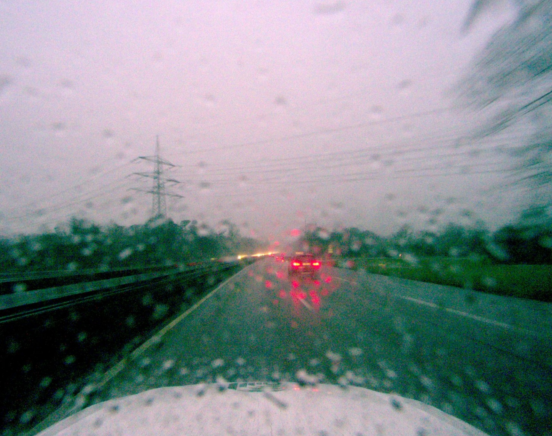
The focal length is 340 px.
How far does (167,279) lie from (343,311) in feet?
24.5

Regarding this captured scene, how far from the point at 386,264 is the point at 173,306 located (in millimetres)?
22639

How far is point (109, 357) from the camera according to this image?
4866mm

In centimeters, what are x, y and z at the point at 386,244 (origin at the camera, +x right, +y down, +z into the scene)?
(904, 224, 2891)

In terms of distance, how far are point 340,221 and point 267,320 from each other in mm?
45984

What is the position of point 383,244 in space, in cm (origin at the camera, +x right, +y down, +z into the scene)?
(885, 225, 2894)

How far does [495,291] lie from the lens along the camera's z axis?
1410cm

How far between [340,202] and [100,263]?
125 ft

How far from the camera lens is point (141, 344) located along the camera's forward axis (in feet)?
18.0

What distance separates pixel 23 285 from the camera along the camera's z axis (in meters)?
4.56

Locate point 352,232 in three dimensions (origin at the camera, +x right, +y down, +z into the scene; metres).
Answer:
(11.29, 2.37, 52.41)

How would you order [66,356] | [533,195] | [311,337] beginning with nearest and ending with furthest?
[66,356], [311,337], [533,195]

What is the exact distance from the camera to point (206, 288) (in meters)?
15.7

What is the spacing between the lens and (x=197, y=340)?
588 centimetres

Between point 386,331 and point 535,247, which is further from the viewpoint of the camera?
point 535,247

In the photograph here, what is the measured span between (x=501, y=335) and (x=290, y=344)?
4026 mm

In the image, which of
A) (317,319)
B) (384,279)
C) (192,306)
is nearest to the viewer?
(317,319)

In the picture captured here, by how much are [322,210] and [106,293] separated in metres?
46.6

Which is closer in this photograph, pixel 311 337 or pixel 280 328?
pixel 311 337

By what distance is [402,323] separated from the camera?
25.1 ft

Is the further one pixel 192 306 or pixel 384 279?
pixel 384 279

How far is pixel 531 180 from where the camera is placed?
1650cm

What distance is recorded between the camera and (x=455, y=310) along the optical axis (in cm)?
942
